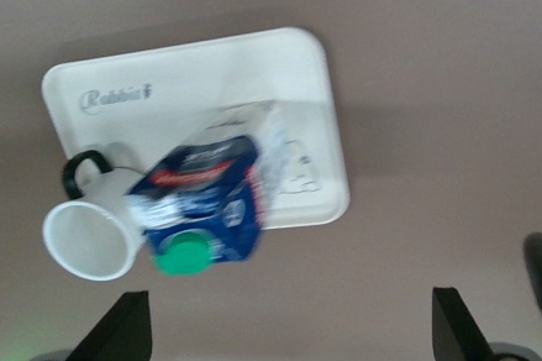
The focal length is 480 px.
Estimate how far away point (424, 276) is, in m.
0.562
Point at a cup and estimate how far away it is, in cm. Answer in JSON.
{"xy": [93, 236], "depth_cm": 52.7}
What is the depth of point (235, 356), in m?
0.649
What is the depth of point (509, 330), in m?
0.578
